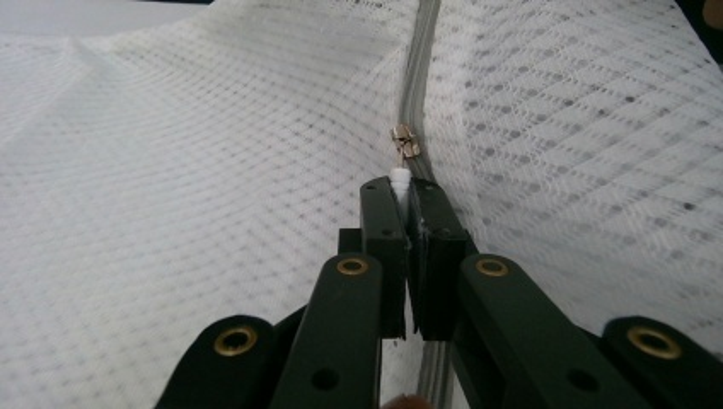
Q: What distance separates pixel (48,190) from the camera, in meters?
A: 0.17 m.
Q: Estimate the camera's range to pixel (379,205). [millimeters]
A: Depth: 90 mm.
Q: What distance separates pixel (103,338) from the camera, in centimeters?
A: Pixel (103,338) sits about 13 cm away.
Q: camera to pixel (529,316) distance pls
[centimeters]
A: About 6 cm from the camera.
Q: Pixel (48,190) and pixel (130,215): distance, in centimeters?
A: My estimate is 5 cm.
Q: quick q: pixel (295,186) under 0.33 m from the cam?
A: yes
